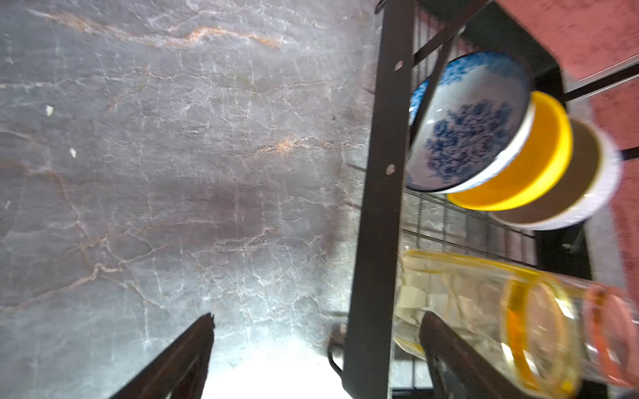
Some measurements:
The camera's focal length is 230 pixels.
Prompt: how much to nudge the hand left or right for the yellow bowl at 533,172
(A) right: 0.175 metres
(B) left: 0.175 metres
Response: (A) right: 0.175 metres

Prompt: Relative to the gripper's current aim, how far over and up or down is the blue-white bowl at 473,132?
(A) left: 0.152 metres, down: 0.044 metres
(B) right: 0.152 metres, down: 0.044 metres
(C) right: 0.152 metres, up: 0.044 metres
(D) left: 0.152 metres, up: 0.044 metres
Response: (C) right: 0.152 metres, up: 0.044 metres

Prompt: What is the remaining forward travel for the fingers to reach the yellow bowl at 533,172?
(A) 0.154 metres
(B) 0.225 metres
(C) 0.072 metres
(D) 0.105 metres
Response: (D) 0.105 metres

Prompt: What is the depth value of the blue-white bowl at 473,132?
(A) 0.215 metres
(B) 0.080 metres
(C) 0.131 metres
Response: (A) 0.215 metres

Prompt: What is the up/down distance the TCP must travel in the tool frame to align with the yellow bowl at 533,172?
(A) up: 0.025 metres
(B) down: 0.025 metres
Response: (A) up: 0.025 metres

